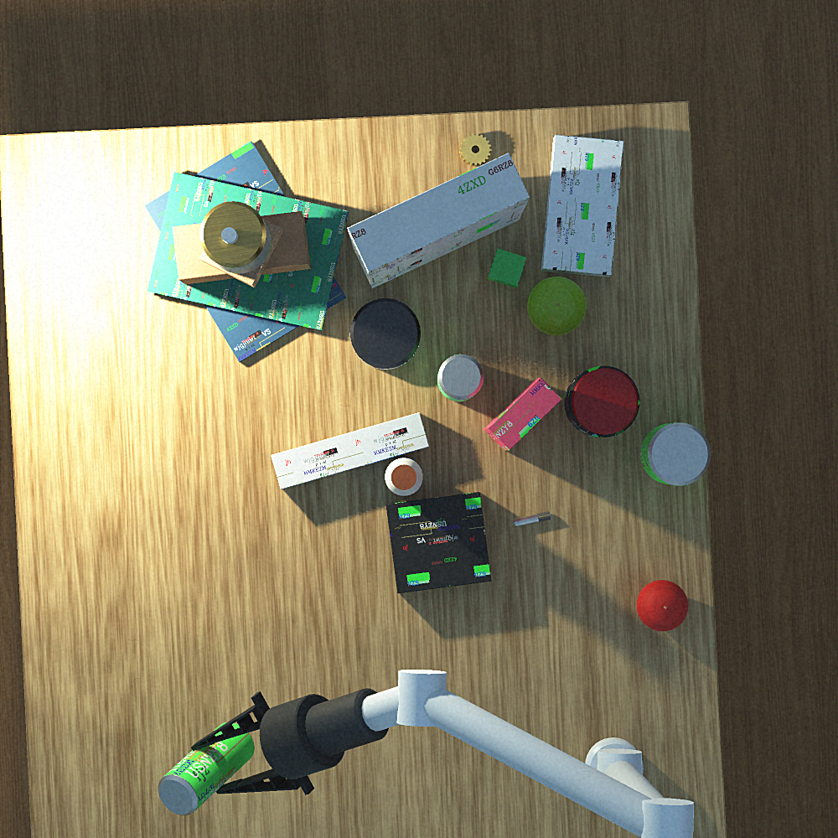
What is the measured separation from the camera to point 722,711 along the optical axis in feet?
13.312

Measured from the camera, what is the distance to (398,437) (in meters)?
3.096

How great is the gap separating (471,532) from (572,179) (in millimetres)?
441

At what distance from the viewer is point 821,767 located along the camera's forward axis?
4057 millimetres

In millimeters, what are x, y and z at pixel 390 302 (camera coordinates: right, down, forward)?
(-35, -140, 3099)

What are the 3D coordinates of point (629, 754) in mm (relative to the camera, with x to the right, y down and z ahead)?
(246, 392, 3011)

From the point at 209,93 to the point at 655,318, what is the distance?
46.64 inches

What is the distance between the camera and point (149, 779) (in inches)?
123.11

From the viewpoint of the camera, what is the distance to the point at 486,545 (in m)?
3.098

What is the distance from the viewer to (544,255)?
3096mm

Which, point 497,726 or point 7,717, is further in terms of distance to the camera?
point 7,717

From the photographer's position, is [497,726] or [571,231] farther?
[571,231]

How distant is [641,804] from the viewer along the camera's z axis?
260.8 cm

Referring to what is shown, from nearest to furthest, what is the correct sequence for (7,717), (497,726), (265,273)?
1. (497,726)
2. (265,273)
3. (7,717)

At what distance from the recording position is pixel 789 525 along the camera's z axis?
406.1cm

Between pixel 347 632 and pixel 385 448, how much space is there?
0.231 metres

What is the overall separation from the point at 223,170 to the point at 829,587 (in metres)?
1.406
